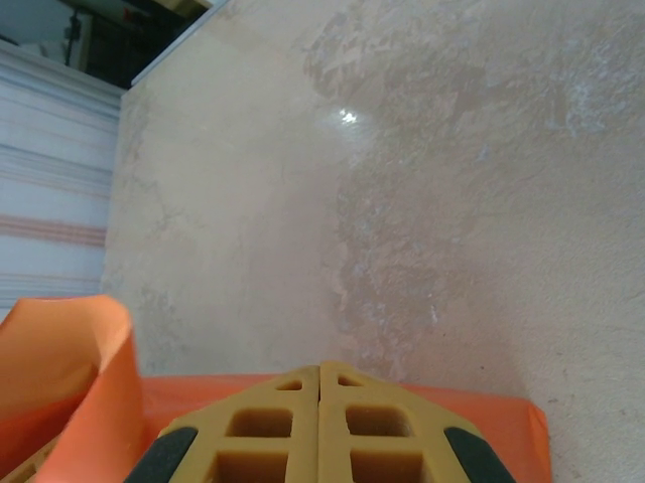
**Question:** distance from the surface at (416,153) to the surface at (549,318)?
**Answer:** 12.7 cm.

**Question:** Can you tell how far the surface at (236,131) is from the camera?
**Answer:** 41.6 cm.

**Question:** What is the distance between the camera and the surface at (416,153)?
**Answer:** 26.2 cm.

**Question:** Where along the depth axis is the surface at (549,318), counting from the camera?
**Answer:** 19.6 cm.

**Question:** Find the distance between the surface at (349,41) and the camera.
**Answer:** 32.1 cm.

**Question:** depth from camera for the surface at (279,469)
**Answer:** 6.0 cm.

**Question:** camera to the surface at (586,458) distance pls
**Answer:** 17.8 cm.

**Question:** Check whether the distance from the camera to the surface at (555,423) is below 30 cm. Write 1 for yes and 0 for no.
**Answer:** 1

